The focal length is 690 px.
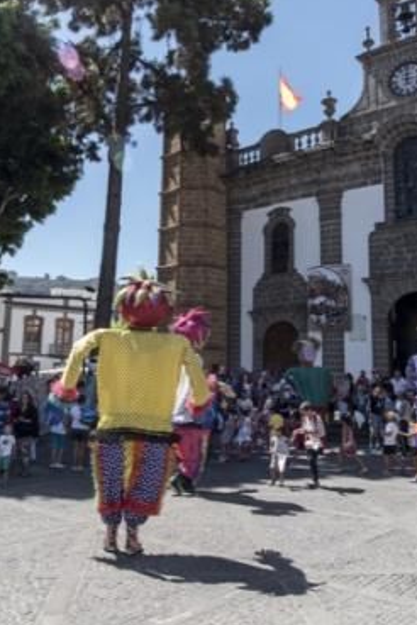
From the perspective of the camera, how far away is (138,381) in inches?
210

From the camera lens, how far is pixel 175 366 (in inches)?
214

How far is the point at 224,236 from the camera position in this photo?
23389 mm

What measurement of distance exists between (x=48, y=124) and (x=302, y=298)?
32.5 ft

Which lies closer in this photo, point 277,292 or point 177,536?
point 177,536

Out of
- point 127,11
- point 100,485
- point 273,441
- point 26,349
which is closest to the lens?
point 100,485

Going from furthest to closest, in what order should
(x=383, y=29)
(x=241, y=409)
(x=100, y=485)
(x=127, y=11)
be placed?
1. (x=383, y=29)
2. (x=127, y=11)
3. (x=241, y=409)
4. (x=100, y=485)

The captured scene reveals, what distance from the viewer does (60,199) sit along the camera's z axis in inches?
632

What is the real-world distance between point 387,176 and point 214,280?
6.36 meters

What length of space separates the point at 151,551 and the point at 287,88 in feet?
66.9

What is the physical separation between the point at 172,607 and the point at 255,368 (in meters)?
18.5

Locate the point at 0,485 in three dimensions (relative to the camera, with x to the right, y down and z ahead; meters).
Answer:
(-2.81, 2.32, 9.42)

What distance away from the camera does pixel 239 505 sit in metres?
7.82

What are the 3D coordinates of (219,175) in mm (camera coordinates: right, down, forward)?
(374, -4731, 23440)

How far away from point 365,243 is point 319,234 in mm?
1531

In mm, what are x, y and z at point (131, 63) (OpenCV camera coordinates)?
(-2087, -6759, 18152)

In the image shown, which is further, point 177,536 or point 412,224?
point 412,224

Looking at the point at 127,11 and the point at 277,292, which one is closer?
the point at 127,11

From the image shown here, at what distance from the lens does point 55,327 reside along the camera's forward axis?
145 ft

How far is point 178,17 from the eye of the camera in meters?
16.9

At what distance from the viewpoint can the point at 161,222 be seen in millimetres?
23692

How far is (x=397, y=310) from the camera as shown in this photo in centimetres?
2022

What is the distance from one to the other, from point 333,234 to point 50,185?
953 centimetres
